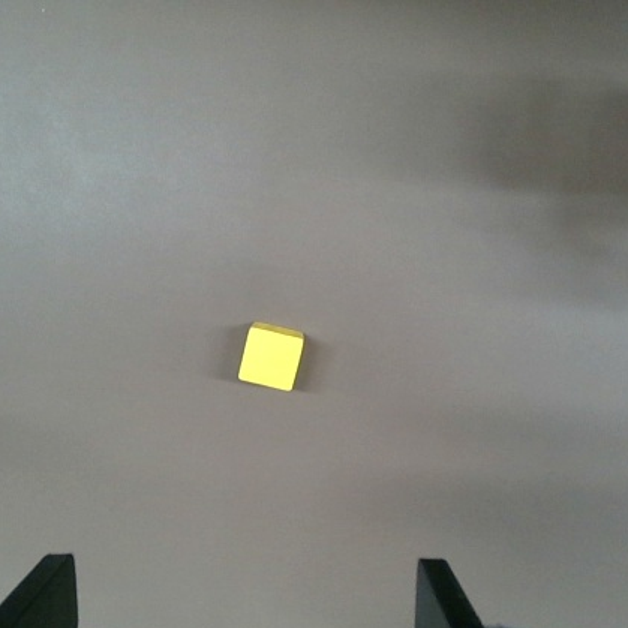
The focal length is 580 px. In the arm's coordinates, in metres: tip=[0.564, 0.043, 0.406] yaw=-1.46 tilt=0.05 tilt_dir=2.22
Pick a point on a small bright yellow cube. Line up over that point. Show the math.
Small bright yellow cube: at (275, 348)
Going straight down, the gripper lands at: (291, 371)
Error right in the picture ≈ -0.014 m
Error up in the picture ≈ 0.021 m
Picture right, in the arm's axes = (cos(yaw), sin(yaw)) = (cos(-1.46), sin(-1.46)) = (0.111, -0.994)
Picture up, in the arm's axes = (-sin(yaw), cos(yaw)) = (0.994, 0.111)
Move = error right · picture right + error up · picture up = -0.014 · (0.111, -0.994) + 0.021 · (0.994, 0.111) = (0.019, 0.016) m
Target = tip + move = (0.564, 0.043) + (0.019, 0.016) = (0.583, 0.059) m
Distance to move = √(0.019² + 0.016²) = 0.025 m
Lined up before moving (within 0.02 m)? 0.025 ≥ 0.02, so no
